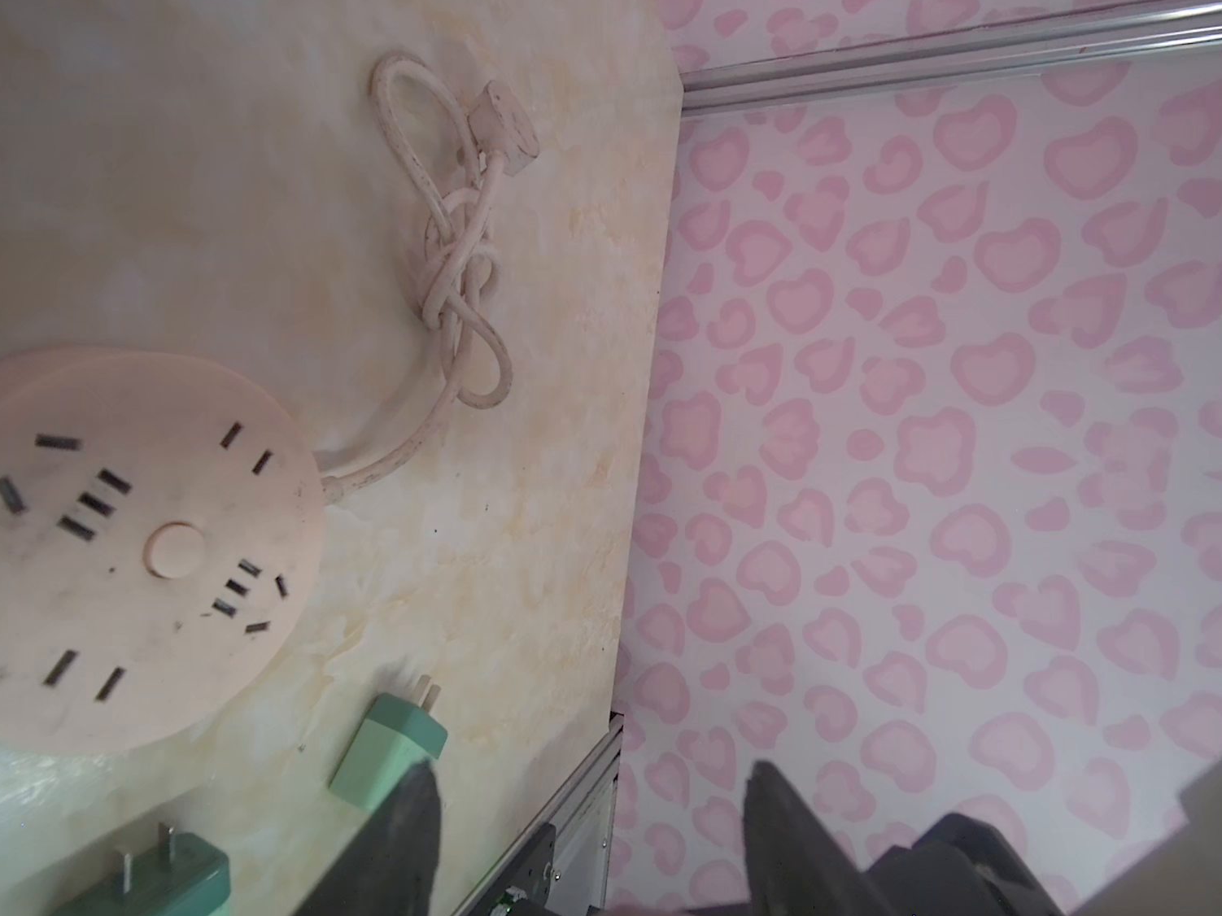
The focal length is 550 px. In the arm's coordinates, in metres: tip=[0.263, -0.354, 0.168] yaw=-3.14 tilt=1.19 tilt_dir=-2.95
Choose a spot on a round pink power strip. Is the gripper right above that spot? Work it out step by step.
Round pink power strip: pixel (83, 535)
Where the gripper would land: (130, 636)
Gap right in the picture ≈ -0.005 m
Gap up in the picture ≈ 0.028 m
Picture right, in the arm's axes = (cos(yaw), sin(yaw)) = (cos(-3.14), sin(-3.14)) = (-1.000, -0.002)
Picture up, in the arm's axes = (-sin(yaw), cos(yaw)) = (0.002, -1.000)
Move = gap right × picture right + gap up × picture up = -0.005 × (-1.000, -0.002) + 0.028 × (0.002, -1.000) = (0.005, -0.028) m
Target = tip + move = (0.263, -0.354) + (0.005, -0.028) = (0.268, -0.382) m
Distance to move = √(0.005² + (-0.028)²) = 0.028 m
Lined up (within 0.02 m)? 0.028 ≥ 0.02, so no
